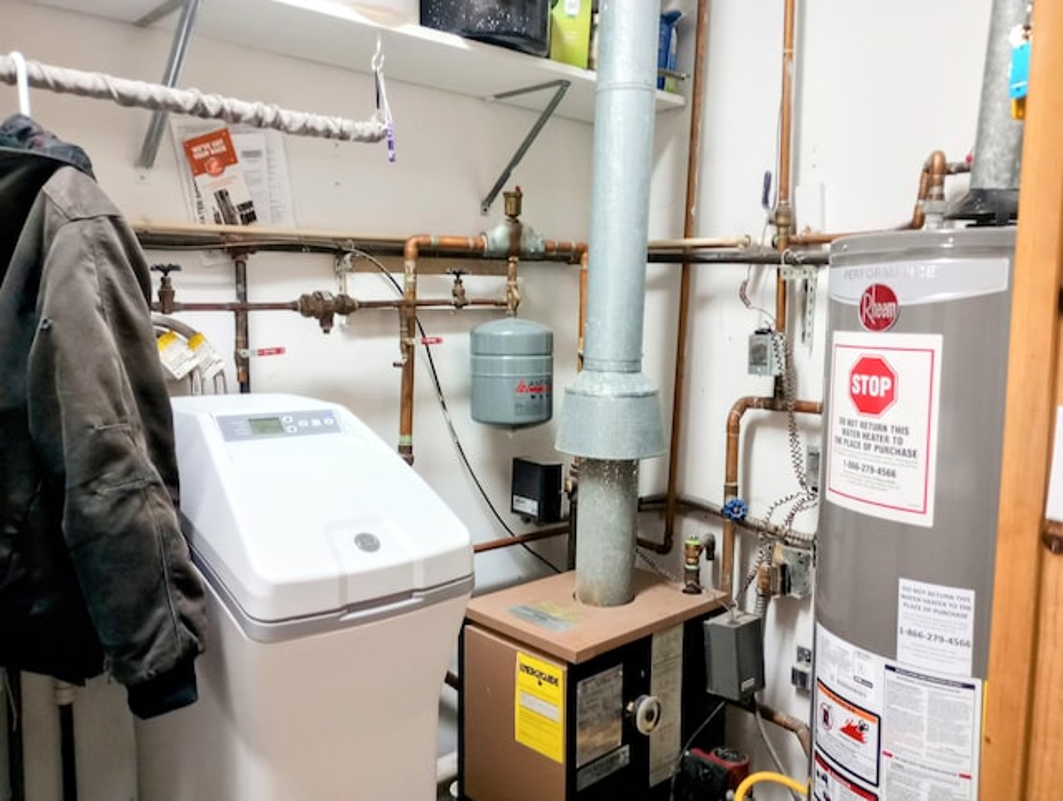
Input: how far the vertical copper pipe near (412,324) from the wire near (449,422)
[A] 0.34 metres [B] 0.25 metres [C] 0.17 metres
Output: [A]
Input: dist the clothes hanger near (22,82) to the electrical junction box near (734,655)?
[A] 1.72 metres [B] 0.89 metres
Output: [A]
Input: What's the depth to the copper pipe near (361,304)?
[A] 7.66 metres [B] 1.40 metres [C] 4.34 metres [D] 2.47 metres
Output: [D]
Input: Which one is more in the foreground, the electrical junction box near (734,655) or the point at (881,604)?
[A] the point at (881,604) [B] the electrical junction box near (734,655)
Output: [A]
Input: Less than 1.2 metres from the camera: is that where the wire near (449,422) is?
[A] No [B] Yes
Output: [A]
